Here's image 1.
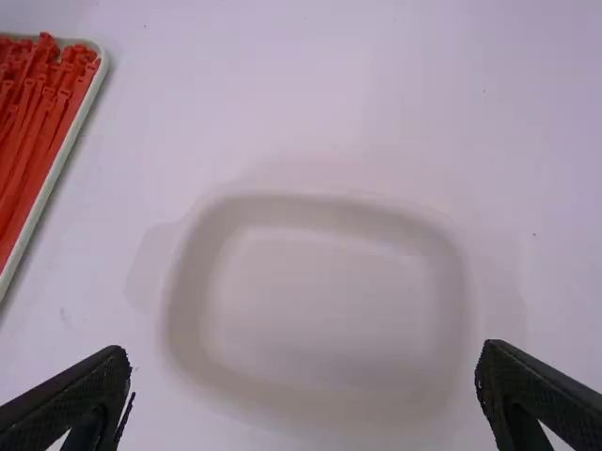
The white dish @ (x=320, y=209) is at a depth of 258 millimeters.
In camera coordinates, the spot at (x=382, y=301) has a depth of 252 millimeters.
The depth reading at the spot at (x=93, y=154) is 323 millimeters.
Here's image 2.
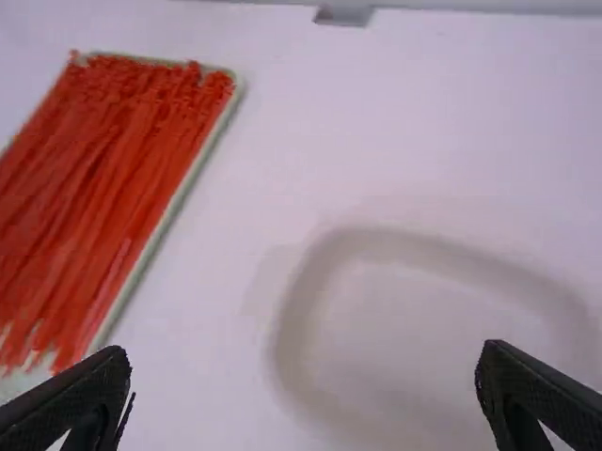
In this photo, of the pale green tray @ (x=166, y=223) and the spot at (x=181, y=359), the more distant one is the pale green tray @ (x=166, y=223).
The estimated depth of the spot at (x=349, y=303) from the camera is 274 millimeters.
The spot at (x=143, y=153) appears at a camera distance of 373 millimeters.
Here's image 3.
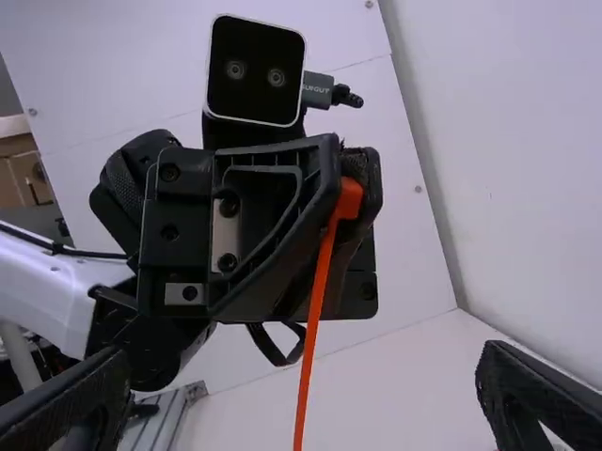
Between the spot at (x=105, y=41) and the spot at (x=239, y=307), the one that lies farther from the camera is the spot at (x=105, y=41).
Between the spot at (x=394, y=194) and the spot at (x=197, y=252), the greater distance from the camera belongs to the spot at (x=394, y=194).
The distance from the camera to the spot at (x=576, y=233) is 503 millimeters.
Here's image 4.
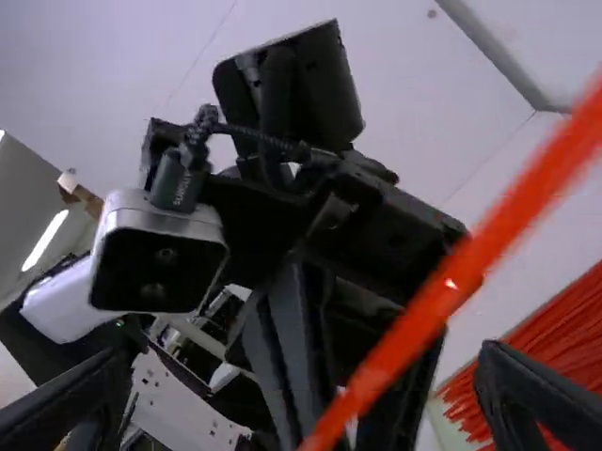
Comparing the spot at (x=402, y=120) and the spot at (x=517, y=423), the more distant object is the spot at (x=402, y=120).
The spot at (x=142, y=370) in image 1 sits 255 millimeters from the camera.
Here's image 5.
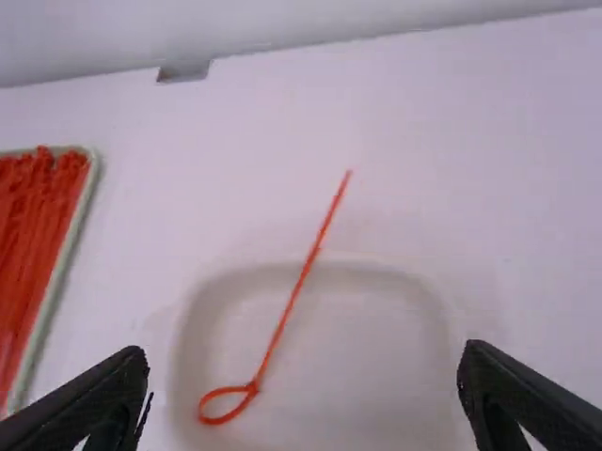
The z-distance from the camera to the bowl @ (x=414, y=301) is 259 millimeters.
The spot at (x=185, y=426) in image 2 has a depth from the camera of 266 millimeters.
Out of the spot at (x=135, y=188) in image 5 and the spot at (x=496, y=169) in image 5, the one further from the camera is the spot at (x=135, y=188) in image 5.
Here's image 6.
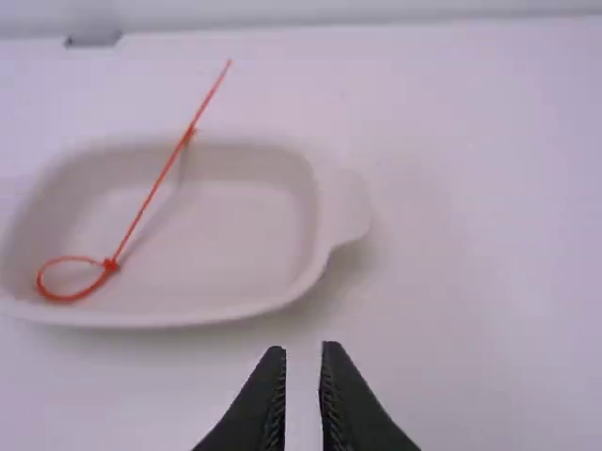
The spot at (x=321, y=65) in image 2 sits 387 millimeters from the camera.
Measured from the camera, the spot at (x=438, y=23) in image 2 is 376 millimeters away.
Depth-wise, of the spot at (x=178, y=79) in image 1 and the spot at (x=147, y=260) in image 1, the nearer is the spot at (x=147, y=260) in image 1.
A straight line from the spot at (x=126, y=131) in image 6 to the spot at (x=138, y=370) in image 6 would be 211 millimeters long.
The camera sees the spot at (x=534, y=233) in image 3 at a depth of 581 millimeters.
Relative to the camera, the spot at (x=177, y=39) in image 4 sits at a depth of 713 millimeters.
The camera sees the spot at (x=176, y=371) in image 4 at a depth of 890 millimeters.
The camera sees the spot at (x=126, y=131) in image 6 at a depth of 315 millimeters.
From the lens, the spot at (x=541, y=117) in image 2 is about 304 millimeters away.
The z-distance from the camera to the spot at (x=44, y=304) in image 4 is 309 millimeters.
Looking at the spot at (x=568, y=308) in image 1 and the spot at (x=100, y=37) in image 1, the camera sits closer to the spot at (x=568, y=308) in image 1.
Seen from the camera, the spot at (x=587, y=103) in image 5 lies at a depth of 316 millimeters.
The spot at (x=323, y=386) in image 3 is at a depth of 719 millimeters.
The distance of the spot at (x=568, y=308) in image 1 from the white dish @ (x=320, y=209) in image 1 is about 177 millimeters.
